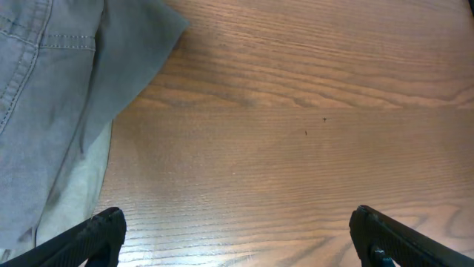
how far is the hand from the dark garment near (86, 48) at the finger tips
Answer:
Around 0.180 meters
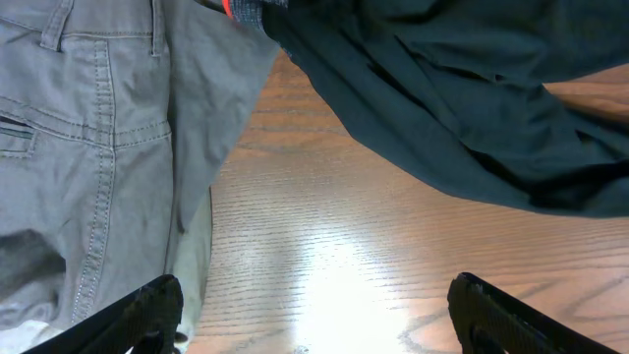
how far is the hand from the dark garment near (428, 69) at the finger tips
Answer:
Around 0.251 meters
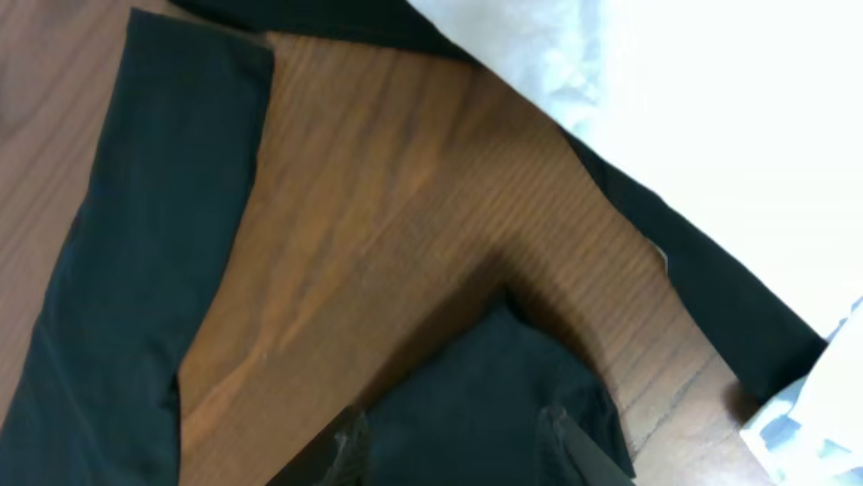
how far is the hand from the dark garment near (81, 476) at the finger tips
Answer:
Around 0.353 meters
